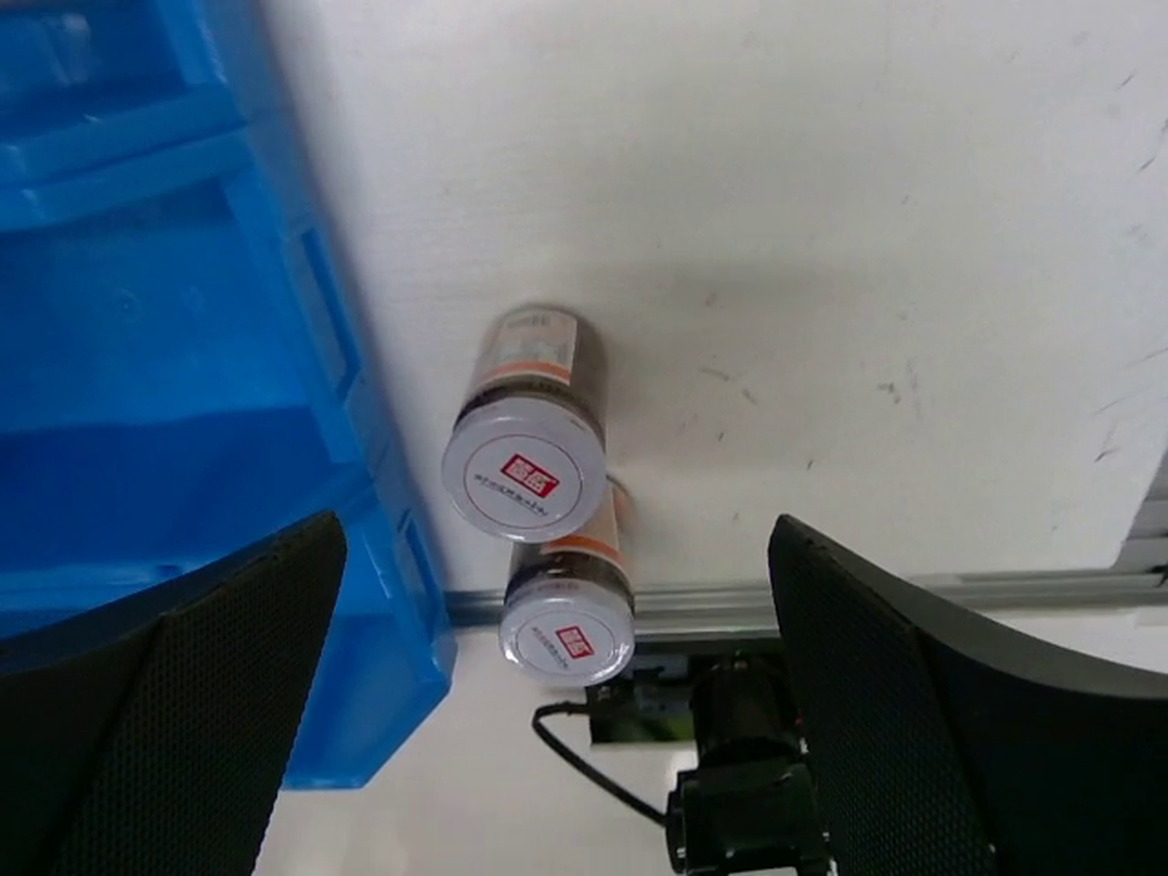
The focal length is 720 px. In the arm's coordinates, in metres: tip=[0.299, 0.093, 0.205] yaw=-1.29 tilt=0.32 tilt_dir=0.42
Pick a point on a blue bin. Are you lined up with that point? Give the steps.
Blue bin: pixel (192, 406)
Spot straight below the gripper: (592, 243)
Offset right in the image ≈ -0.205 m
Offset up in the image ≈ -0.087 m
Image right, in the arm's axes = (cos(yaw), sin(yaw)) = (cos(-1.29), sin(-1.29)) = (0.277, -0.961)
Image up, in the arm's axes = (-sin(yaw), cos(yaw)) = (0.961, 0.277)
Move = offset right × image right + offset up × image up = -0.205 × (0.277, -0.961) + (-0.087) × (0.961, 0.277) = (-0.140, 0.173) m
Target = tip + move = (0.299, 0.093) + (-0.140, 0.173) = (0.159, 0.266) m
Length of the move = √((-0.140)² + 0.173²) = 0.223 m
Lined up (within 0.02 m)? 0.223 ≥ 0.02, so no
